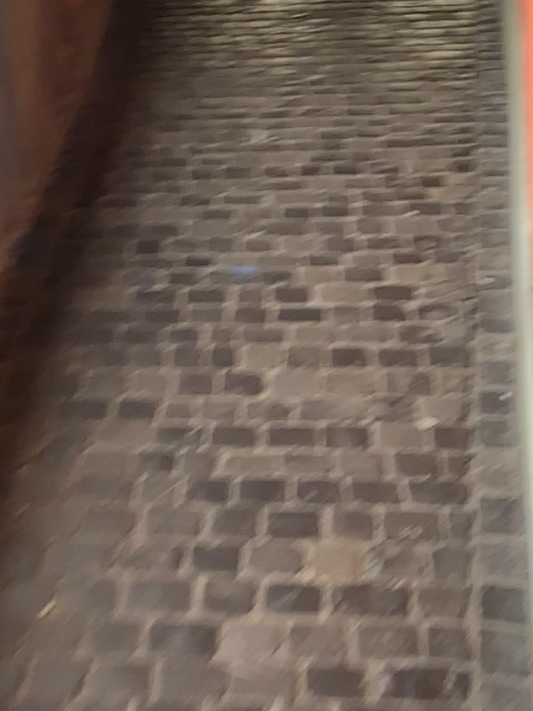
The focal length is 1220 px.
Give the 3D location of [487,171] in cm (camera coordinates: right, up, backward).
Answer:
(62, 51, -341)

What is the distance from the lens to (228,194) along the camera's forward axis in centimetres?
338

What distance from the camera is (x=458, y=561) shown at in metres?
2.07

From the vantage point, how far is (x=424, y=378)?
255cm

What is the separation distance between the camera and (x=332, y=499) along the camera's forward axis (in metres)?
2.23

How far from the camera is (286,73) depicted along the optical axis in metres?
4.20

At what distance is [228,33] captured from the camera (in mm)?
4607

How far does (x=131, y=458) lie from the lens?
2353 mm

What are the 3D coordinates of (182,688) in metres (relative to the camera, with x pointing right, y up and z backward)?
(-0.13, -0.50, -1.86)

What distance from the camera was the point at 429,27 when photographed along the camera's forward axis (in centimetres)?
455

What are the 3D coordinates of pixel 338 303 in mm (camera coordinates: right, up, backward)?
(166, 121, -2838)

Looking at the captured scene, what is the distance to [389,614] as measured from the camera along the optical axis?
1.97 metres
